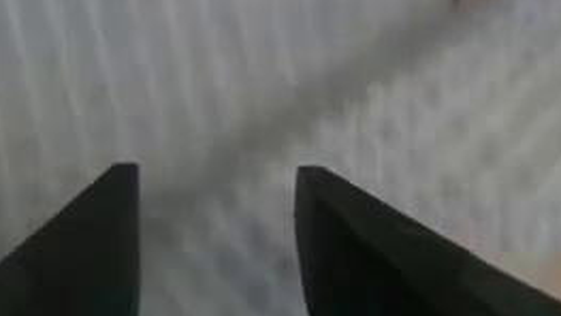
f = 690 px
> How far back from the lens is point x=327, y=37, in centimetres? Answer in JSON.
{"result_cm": 13.9}
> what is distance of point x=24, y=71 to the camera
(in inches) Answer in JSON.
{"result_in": 4.5}
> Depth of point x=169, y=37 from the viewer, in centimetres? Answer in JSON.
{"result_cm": 12.5}
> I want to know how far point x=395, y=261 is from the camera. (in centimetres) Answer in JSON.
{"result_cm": 8.0}
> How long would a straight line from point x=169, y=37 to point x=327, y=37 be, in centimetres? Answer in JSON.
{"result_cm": 3.2}
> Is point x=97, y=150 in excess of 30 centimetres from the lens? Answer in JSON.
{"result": false}
